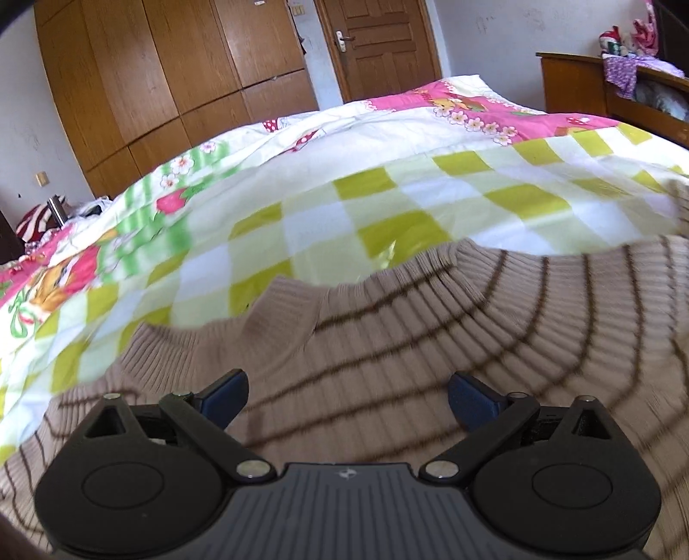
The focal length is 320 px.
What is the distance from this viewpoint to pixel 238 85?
1.536 meters

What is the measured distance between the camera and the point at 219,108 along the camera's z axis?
1588 mm

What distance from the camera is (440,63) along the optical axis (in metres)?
2.110

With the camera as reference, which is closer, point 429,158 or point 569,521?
point 569,521

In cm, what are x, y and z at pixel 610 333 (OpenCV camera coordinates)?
(13.2, 1.7, 12.0)

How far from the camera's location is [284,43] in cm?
144.3

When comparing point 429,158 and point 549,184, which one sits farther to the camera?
point 429,158

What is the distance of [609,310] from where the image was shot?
0.428 ft

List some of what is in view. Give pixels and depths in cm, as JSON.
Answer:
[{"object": "door", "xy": [378, 44], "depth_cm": 193.7}, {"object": "beige ribbed sweater", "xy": [408, 328], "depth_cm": 16.7}, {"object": "wooden wardrobe", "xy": [163, 65], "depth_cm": 129.8}]

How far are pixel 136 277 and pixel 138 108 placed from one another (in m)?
1.896

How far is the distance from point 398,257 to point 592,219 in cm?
15.9

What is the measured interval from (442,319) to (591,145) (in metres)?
0.376

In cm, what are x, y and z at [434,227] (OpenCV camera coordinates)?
(6.3, -5.2, 22.1)

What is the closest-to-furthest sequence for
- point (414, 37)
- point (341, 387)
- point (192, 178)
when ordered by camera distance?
point (341, 387) < point (192, 178) < point (414, 37)

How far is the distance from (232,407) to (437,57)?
2.975 m

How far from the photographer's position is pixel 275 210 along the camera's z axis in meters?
0.301

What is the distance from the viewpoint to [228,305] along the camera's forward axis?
0.234 meters

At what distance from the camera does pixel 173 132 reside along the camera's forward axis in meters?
1.587
